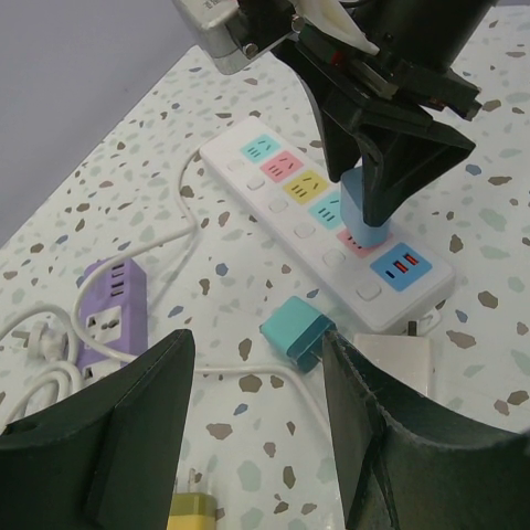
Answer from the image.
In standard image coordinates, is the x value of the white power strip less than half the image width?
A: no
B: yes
A
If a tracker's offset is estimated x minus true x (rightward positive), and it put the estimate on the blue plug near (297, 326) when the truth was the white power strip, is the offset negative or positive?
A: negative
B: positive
A
